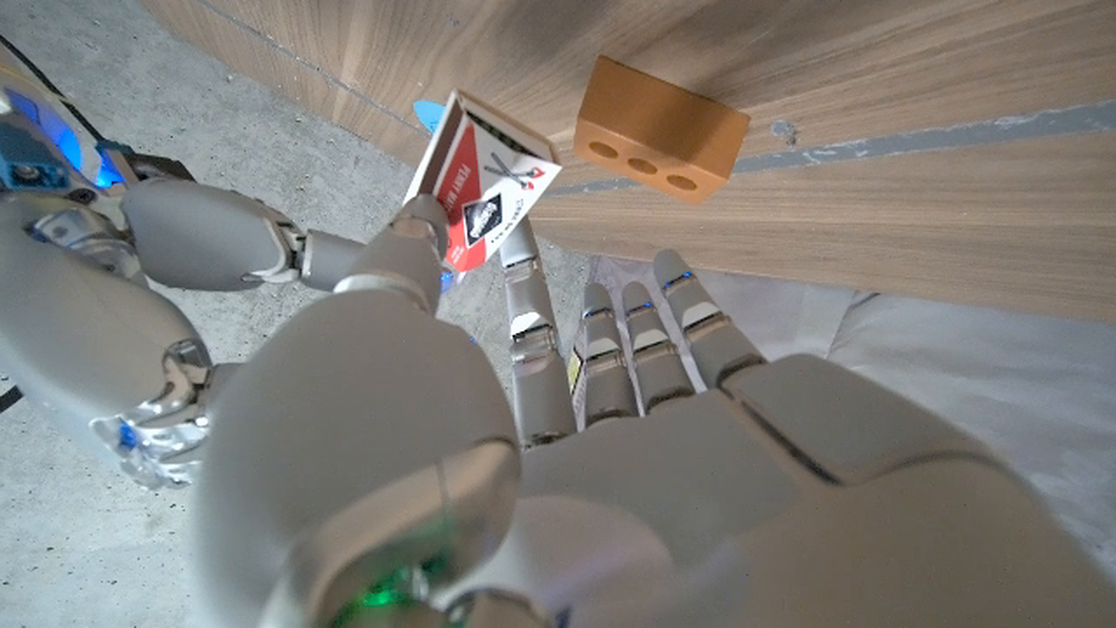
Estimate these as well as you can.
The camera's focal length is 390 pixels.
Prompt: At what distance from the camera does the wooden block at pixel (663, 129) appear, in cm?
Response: Approx. 23.7 cm.

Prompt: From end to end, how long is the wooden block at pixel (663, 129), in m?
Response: Approx. 0.100 m.

